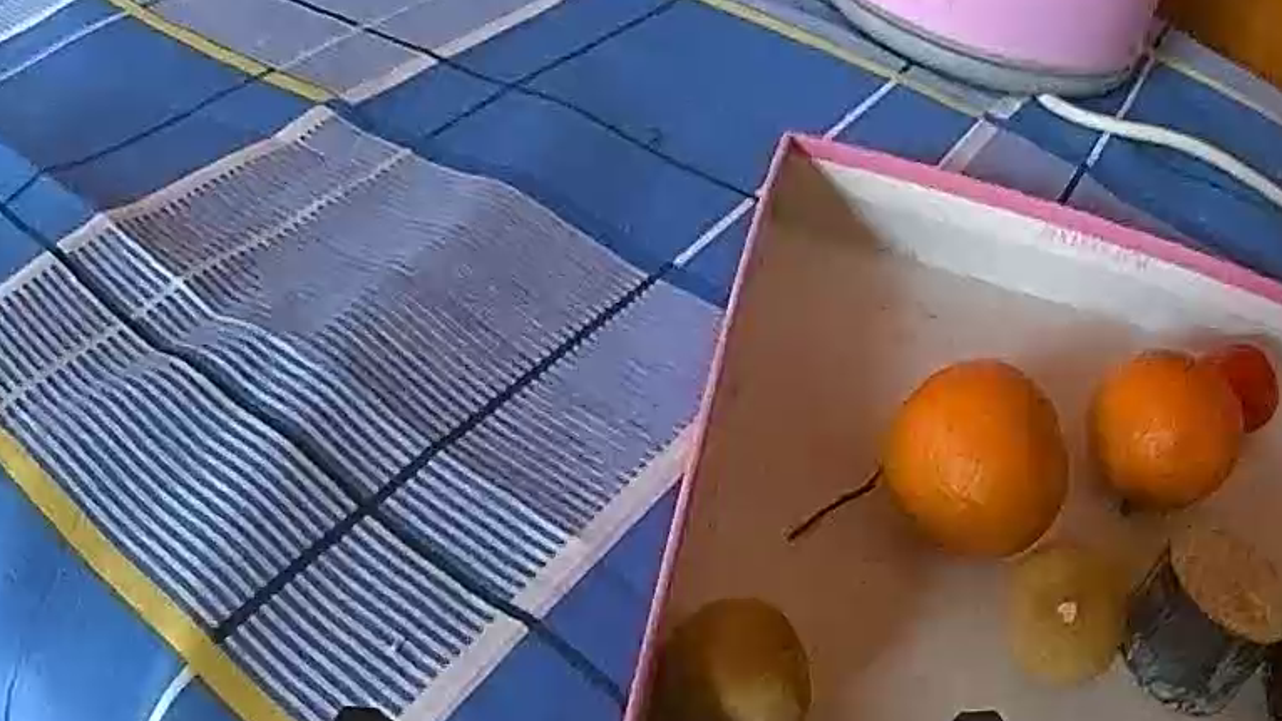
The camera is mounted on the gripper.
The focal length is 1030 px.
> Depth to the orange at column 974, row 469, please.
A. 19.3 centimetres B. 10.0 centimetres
A
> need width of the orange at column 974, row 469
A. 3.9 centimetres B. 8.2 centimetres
A
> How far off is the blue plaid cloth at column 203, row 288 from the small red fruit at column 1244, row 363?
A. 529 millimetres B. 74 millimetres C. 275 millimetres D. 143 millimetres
C
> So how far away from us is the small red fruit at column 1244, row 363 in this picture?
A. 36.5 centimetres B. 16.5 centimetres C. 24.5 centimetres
C
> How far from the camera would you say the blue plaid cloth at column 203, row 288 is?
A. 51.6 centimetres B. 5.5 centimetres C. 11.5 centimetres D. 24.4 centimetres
D
